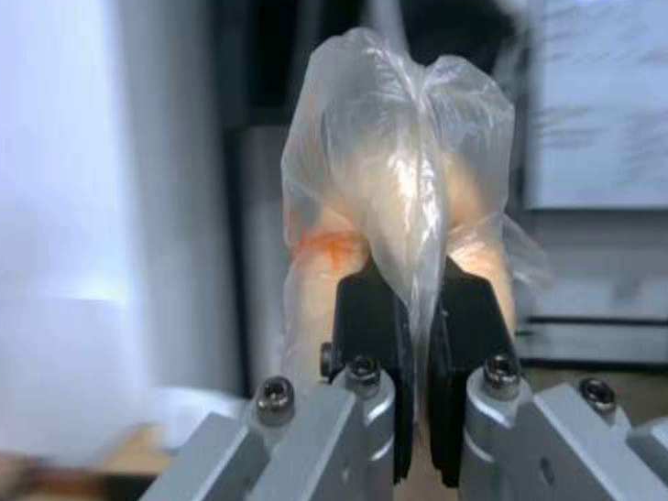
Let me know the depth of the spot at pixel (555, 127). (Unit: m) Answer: approx. 2.031 m
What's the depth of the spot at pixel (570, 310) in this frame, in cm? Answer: approx. 237.8 cm
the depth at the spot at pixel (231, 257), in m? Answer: approx. 0.775 m
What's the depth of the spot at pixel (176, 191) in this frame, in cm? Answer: approx. 73.2 cm
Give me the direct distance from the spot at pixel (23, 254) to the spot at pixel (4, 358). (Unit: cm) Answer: approx. 14.5 cm
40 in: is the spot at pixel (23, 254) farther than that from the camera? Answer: no
